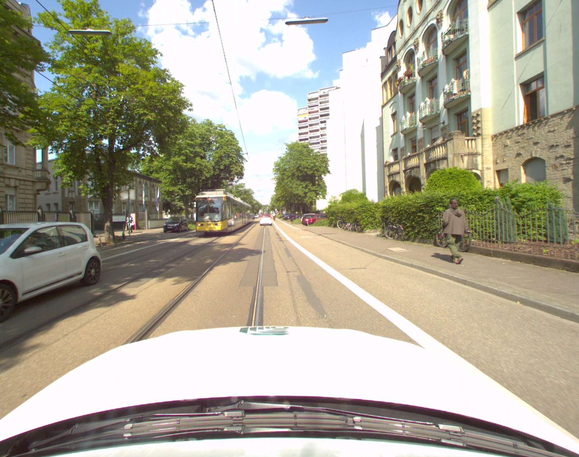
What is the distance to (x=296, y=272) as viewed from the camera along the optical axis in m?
8.04

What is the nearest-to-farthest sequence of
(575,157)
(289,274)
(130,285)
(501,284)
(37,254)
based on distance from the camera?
(37,254) → (501,284) → (130,285) → (289,274) → (575,157)

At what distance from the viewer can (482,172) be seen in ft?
57.5

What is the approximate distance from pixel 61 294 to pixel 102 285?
870 mm

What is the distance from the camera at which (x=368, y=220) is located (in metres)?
20.4

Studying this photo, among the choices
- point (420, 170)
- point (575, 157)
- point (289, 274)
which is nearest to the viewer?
point (289, 274)

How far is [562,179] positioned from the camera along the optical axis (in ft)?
45.2

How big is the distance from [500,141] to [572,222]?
564 centimetres

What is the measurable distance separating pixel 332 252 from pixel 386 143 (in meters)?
23.3

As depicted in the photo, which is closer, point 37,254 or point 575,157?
point 37,254

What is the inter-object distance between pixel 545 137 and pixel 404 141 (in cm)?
1274

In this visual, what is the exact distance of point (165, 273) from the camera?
787 centimetres

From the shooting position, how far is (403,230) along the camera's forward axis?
1408cm

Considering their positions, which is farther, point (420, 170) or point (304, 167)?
point (304, 167)

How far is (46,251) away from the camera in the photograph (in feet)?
16.7

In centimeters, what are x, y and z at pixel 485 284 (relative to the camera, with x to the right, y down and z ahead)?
(368, 103, 622)

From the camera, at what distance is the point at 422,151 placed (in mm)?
20523

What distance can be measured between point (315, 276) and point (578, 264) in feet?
17.4

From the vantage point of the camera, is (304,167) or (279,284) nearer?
(279,284)

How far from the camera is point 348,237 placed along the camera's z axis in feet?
60.3

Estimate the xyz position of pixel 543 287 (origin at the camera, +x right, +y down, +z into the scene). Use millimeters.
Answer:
(4507, 1023, 5972)

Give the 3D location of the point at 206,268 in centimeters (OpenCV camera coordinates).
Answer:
(-245, 114, 866)

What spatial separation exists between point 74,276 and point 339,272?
5.96 metres
